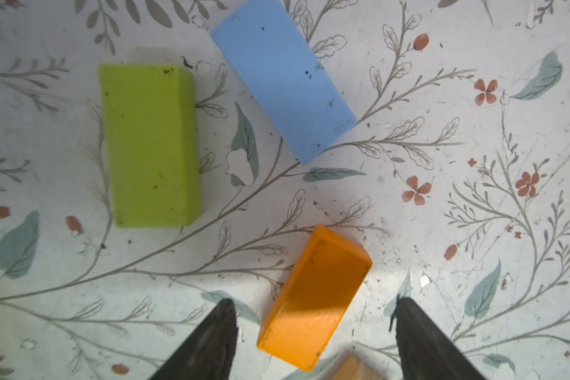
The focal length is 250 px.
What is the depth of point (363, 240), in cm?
12.5
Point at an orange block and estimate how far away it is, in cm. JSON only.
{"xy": [315, 297], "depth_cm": 11.1}
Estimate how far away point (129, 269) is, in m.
0.119
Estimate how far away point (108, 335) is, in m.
0.123
